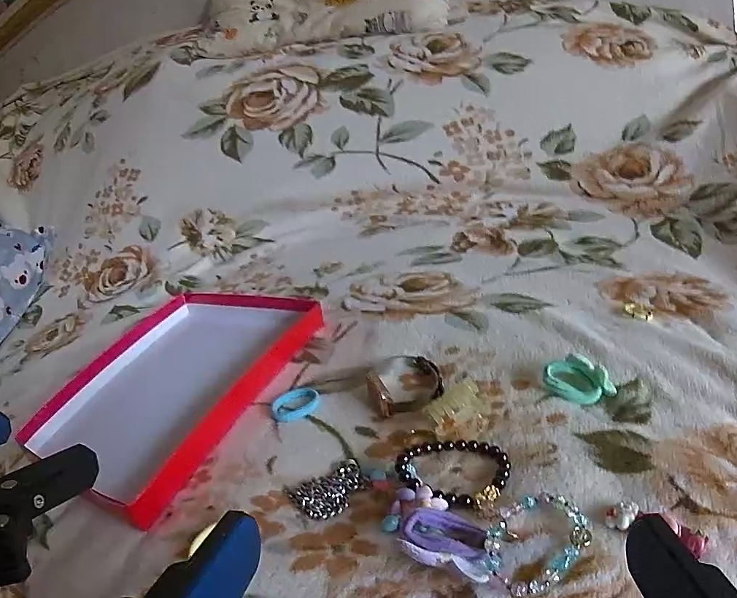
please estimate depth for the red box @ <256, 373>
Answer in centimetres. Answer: 37.7
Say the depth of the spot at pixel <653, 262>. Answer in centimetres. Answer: 48.4
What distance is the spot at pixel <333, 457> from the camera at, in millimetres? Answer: 291
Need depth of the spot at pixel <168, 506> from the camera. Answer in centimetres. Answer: 27.3
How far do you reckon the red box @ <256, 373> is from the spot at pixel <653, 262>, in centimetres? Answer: 47.7
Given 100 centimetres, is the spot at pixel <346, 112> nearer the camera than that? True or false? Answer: true
